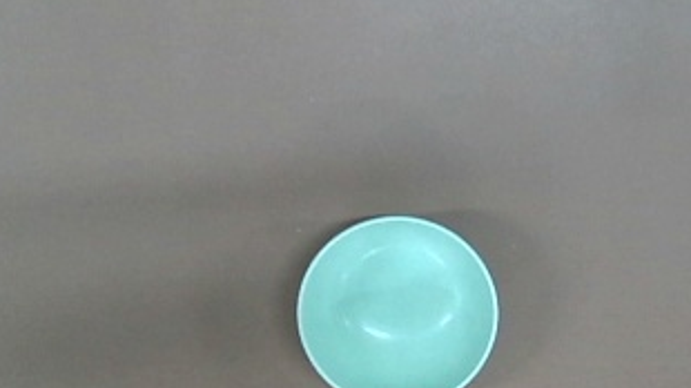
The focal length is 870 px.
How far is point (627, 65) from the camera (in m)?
0.603
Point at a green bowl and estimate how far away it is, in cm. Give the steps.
Pixel: (395, 295)
Endpoints: (297, 313), (498, 313)
Size in the image = 498 - 297 = 201 px
Real size ≈ 13.8 cm
Depth = focal length · real size / size in the image = 870 · 13.8 / 201 = 59.7 cm
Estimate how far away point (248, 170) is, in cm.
61.7
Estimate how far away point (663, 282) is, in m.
0.624
